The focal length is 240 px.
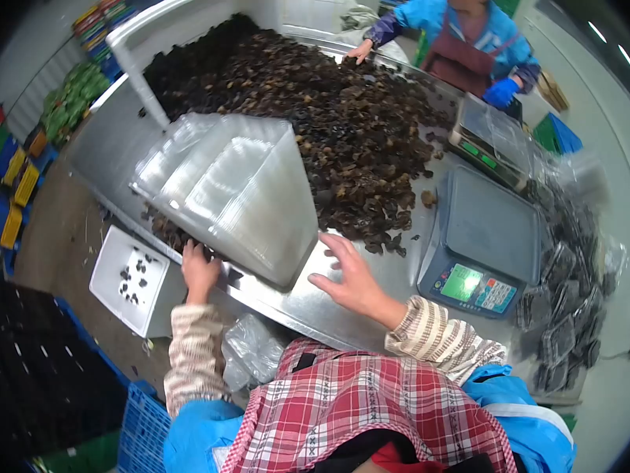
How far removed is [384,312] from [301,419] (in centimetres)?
20.3

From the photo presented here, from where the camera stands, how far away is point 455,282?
512 mm

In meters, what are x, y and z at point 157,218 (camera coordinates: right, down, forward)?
(-0.450, -0.052, 0.587)

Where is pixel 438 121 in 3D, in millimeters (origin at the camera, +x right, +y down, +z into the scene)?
(454, -426, 739)

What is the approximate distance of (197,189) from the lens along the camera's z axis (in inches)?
12.96

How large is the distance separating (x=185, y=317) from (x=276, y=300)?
23.3 cm

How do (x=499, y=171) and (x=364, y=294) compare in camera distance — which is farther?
(x=499, y=171)

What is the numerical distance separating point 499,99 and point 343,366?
0.91 metres

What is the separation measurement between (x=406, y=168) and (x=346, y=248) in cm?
41.0

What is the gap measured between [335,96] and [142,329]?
1340 millimetres

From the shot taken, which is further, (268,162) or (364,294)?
(364,294)

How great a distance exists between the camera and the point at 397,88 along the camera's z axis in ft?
2.47

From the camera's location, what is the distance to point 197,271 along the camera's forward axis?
44.7 cm

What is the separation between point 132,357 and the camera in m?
1.12

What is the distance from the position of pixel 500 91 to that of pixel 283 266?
880 millimetres

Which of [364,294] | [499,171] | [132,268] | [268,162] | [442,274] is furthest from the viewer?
[132,268]

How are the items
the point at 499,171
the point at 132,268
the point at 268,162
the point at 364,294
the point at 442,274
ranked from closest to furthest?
1. the point at 268,162
2. the point at 364,294
3. the point at 442,274
4. the point at 499,171
5. the point at 132,268

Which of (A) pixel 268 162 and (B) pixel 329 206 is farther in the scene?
(B) pixel 329 206

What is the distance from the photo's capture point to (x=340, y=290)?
0.35 metres

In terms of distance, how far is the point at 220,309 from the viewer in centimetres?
132.6

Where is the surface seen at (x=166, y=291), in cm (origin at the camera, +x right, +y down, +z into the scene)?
(-73.2, 27.1, 100.9)

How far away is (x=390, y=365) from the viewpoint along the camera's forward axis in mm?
270

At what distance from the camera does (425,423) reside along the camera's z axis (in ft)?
0.58
